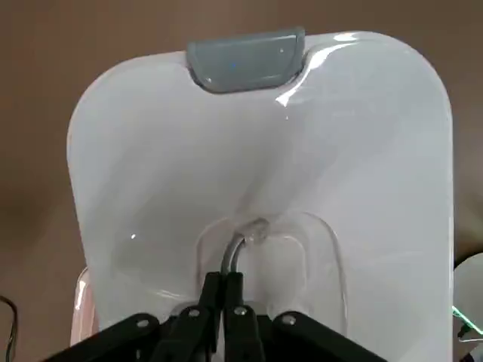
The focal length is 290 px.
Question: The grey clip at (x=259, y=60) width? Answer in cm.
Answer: 2.9 cm.

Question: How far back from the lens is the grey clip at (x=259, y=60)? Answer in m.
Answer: 0.158 m.

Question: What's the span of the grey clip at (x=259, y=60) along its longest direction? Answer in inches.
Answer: 2.4 in.

